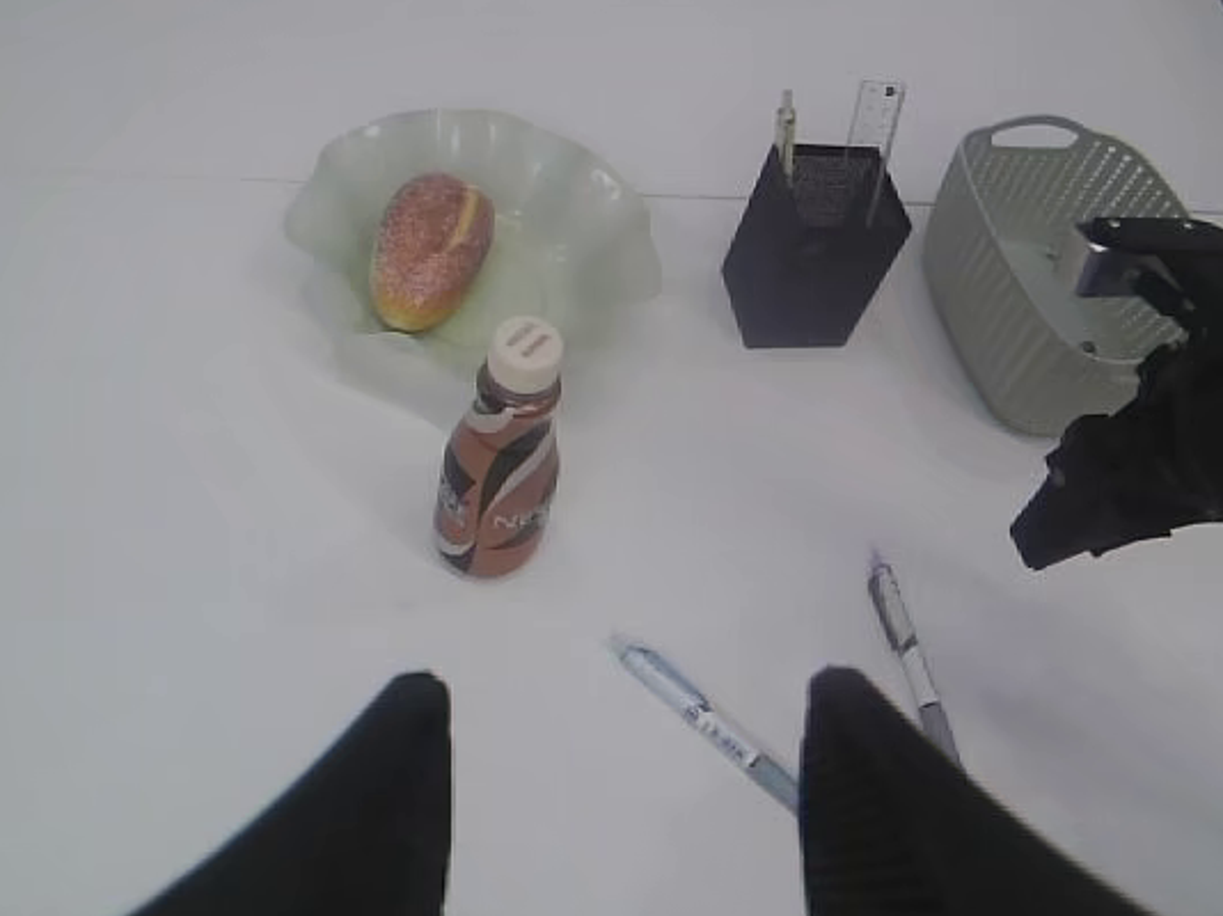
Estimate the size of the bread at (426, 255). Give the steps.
Physical size ≈ 9.7 cm
Opposite edges: (396, 326), (459, 178)
Size in the image = sqrt((459 - 396)^2 + (326 - 178)^2) = 161 px
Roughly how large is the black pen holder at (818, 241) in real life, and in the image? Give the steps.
Physical size ≈ 12.9 cm
Opposite edges: (775, 346), (856, 149)
Size in the image = sqrt((856 - 775)^2 + (346 - 149)^2) = 213 px
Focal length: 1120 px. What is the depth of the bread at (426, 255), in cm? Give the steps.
Distance = focal length * physical size / size in the image = 1120 * 9.7 / 161 = 67.5 cm
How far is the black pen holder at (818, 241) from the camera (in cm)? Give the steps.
Distance = focal length * physical size / size in the image = 1120 * 12.9 / 213 = 67.8 cm
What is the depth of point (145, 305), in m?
0.651
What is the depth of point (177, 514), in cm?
58.1
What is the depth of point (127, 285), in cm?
65.7
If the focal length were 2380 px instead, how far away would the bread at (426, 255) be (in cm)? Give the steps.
Distance = focal length * physical size / size in the image = 2380 * 9.7 / 161 = 143.4 cm
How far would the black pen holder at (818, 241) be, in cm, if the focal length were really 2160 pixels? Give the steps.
Distance = focal length * physical size / size in the image = 2160 * 12.9 / 213 = 130.8 cm
